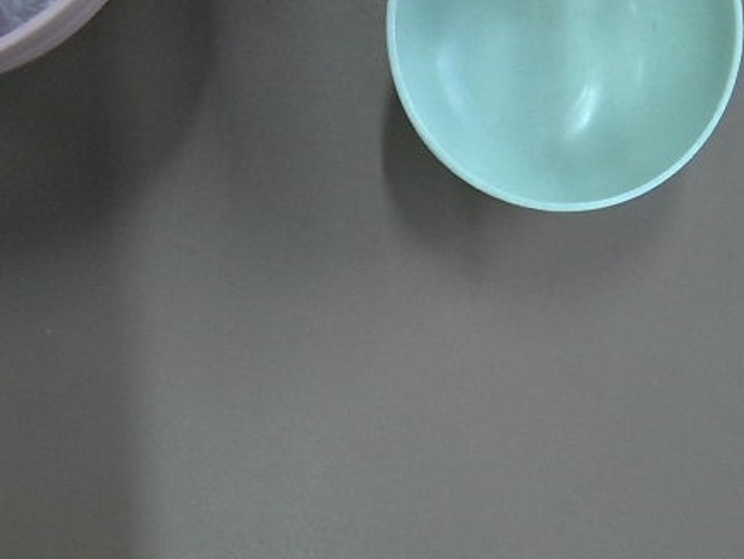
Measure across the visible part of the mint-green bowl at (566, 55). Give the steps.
True span ≈ 13.3 cm
Edges: (390, 62), (739, 62)
Span in pixels = 739 - 390 = 349 px
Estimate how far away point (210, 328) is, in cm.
34.4
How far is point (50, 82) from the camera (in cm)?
33.3
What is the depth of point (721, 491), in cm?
36.6
